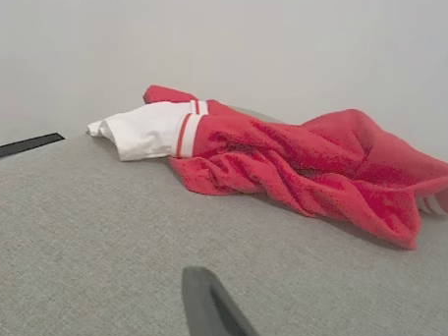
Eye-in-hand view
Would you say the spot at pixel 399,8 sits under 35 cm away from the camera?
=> no
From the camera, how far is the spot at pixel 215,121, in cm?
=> 42.3 cm
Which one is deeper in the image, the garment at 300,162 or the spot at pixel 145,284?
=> the garment at 300,162
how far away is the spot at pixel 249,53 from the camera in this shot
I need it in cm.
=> 90.2 cm
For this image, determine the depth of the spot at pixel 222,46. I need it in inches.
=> 36.2 in
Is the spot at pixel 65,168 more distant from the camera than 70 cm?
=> no
